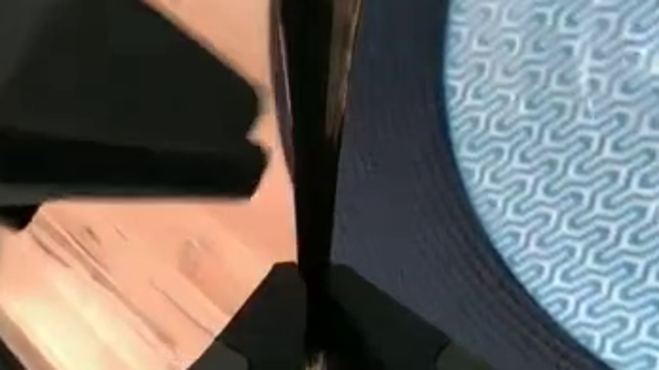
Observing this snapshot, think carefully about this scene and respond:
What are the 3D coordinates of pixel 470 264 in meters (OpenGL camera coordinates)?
(0.051, -0.030, -0.234)

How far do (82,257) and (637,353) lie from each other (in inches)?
12.64

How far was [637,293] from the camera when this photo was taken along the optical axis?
0.189 m

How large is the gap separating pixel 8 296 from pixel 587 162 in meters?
0.427

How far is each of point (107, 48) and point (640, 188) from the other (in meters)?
0.153

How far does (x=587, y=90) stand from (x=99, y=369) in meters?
0.342

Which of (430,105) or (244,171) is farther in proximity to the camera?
(430,105)

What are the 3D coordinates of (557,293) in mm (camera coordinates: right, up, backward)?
(70, -34, -200)

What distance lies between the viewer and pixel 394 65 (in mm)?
238

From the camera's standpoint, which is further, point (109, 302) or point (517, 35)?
point (109, 302)

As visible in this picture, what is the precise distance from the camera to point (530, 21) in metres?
0.198

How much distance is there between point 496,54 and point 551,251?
65mm

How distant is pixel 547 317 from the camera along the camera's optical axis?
0.220 meters

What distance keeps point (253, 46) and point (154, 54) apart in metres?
0.185

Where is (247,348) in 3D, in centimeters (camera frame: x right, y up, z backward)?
(-1.0, -1.9, -7.2)

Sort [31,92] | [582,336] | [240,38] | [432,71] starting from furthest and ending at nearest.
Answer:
[240,38]
[432,71]
[582,336]
[31,92]

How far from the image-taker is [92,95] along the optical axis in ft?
0.336

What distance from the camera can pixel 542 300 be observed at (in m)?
0.203

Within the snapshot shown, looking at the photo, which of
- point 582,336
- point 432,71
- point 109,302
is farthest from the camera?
point 109,302

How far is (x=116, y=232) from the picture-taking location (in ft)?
1.198

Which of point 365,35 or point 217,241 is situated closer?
point 365,35

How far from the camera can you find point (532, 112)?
200 mm

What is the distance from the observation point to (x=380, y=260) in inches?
9.93
